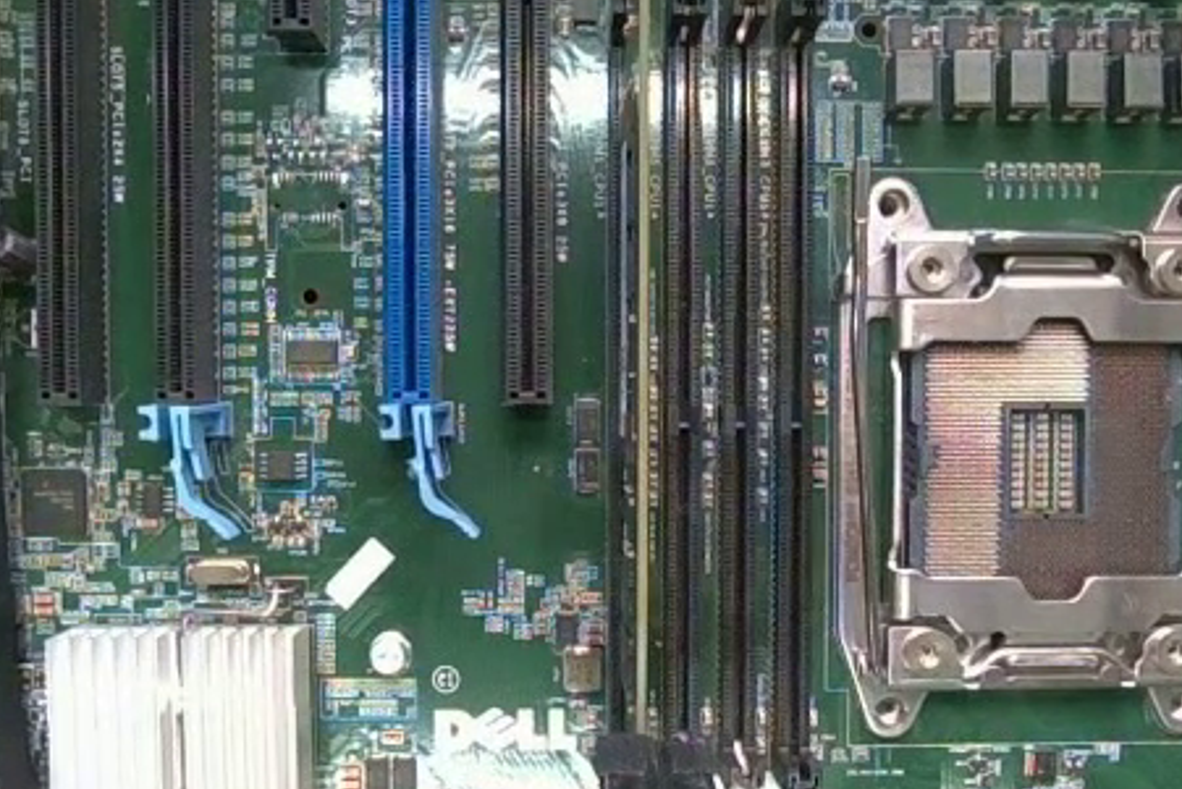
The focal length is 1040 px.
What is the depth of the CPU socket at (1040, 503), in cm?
19.0
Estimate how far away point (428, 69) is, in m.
0.182
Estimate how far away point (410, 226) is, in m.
0.183
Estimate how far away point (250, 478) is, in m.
0.190
